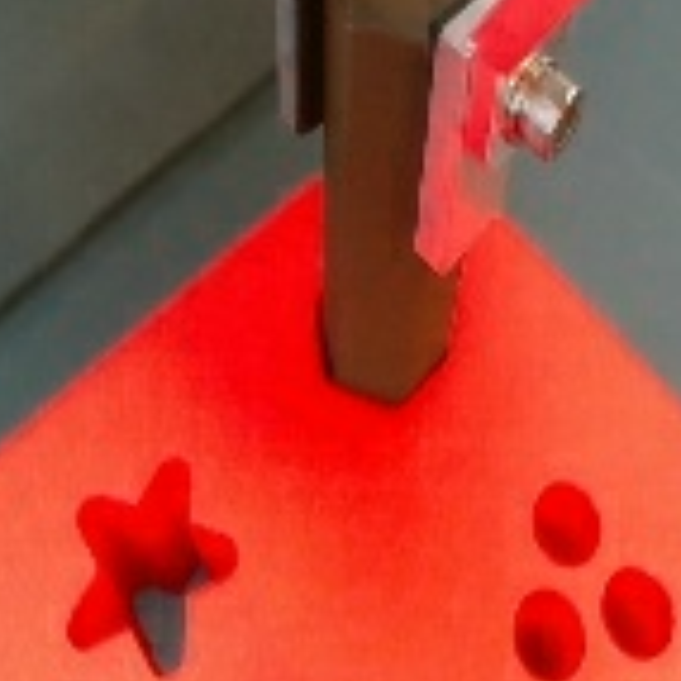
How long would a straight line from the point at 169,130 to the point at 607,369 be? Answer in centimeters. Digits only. 16.8
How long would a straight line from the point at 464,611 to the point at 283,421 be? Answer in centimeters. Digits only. 5.4
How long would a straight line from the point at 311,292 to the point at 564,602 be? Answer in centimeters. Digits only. 8.5
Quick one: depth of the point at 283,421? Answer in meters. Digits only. 0.184
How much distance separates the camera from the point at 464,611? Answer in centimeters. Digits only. 16.4
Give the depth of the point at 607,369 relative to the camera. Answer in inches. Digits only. 7.4
